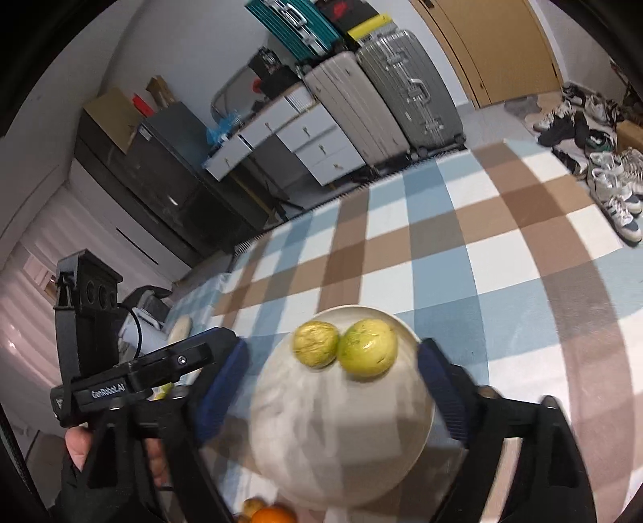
Between point (498, 218) and point (437, 416), which is further from where the shot was taken? point (498, 218)
Between point (399, 405) and point (345, 124), which is further from where the shot was taken? point (345, 124)
Between point (356, 310) and point (191, 209), which is further from where the shot was taken? point (191, 209)
depth from camera for point (122, 265)
Measure in mm. Leave out the unit. 2430
